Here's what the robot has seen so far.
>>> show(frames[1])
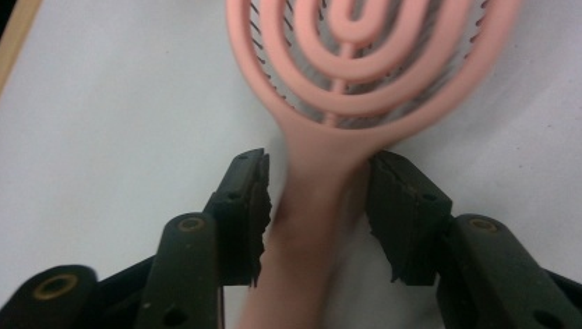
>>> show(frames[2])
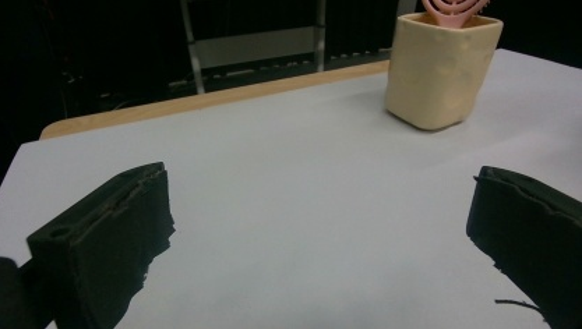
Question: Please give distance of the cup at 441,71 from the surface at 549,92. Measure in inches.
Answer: 9.9 in

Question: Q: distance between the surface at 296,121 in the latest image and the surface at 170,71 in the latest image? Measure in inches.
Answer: 62.4 in

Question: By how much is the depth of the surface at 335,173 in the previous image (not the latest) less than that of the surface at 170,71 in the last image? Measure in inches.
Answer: 64.1 in

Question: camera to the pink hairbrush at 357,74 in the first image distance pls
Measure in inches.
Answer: 3.1 in

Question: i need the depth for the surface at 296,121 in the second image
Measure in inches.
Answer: 14.5 in

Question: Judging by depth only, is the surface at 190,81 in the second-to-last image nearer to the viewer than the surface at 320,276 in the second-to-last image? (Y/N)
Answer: N

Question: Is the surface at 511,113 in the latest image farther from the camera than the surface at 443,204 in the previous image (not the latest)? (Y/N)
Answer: Y

